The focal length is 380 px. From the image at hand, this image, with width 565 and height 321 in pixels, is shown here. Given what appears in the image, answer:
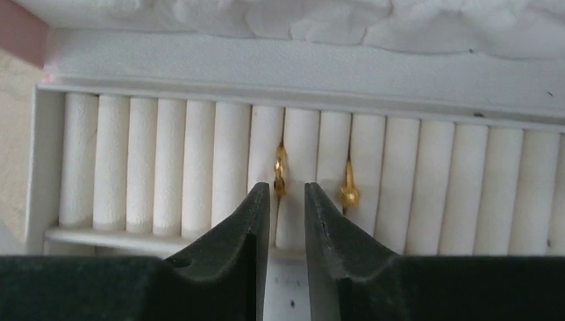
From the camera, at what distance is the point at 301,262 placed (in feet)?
0.50

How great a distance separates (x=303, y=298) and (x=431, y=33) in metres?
0.11

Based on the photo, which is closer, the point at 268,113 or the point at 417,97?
the point at 417,97

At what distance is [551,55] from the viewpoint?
12.4cm

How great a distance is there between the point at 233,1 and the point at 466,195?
11.2cm

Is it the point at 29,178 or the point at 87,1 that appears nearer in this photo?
the point at 87,1

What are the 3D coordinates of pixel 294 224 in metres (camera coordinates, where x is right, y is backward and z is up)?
(0.005, -0.158, -0.026)

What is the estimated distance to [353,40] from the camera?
132 millimetres

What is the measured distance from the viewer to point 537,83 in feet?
0.42

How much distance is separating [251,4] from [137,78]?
0.06 metres

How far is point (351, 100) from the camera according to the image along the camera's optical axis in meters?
0.14

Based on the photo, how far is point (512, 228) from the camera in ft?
0.48

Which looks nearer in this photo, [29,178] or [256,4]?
[256,4]

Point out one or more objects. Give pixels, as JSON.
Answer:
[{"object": "white ring rolls", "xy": [175, 163]}]

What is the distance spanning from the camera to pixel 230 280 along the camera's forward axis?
0.222 feet

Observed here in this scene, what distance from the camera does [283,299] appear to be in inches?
6.11

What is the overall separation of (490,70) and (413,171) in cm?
4.6

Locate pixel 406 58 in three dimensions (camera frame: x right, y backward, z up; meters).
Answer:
(0.045, -0.135, 0.037)
